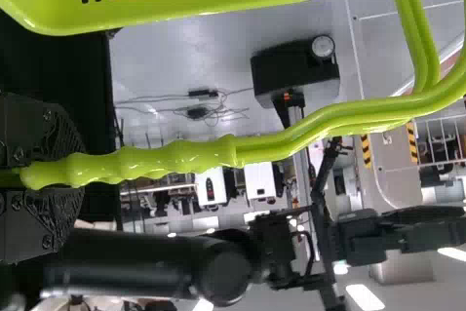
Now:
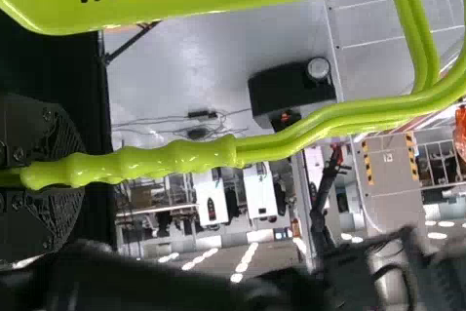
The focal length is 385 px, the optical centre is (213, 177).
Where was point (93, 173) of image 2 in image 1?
moved
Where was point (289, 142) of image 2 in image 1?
moved
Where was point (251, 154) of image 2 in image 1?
moved
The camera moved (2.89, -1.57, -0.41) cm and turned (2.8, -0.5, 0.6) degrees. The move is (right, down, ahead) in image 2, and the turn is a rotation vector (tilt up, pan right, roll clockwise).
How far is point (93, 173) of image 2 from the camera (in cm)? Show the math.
Same point in image 1: it moved, so can't triangulate
Depth ≈ 15.5 cm
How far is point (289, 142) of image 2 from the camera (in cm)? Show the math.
Same point in image 1: it moved, so can't triangulate
Depth ≈ 16.2 cm
